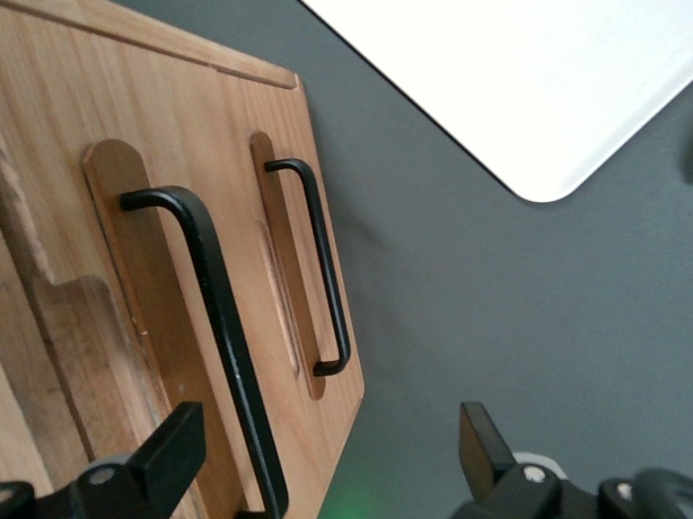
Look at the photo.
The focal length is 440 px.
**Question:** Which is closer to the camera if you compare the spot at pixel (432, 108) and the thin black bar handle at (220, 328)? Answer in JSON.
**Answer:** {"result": "thin black bar handle at (220, 328)"}

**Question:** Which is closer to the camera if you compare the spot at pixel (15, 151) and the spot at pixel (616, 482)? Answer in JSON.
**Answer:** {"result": "spot at pixel (616, 482)"}

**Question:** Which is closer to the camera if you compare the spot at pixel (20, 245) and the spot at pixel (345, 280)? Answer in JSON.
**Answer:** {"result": "spot at pixel (20, 245)"}

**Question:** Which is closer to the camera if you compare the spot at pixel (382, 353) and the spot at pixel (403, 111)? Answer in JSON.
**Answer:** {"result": "spot at pixel (403, 111)"}

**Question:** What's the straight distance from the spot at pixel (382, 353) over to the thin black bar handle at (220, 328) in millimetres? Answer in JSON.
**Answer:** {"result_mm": 319}

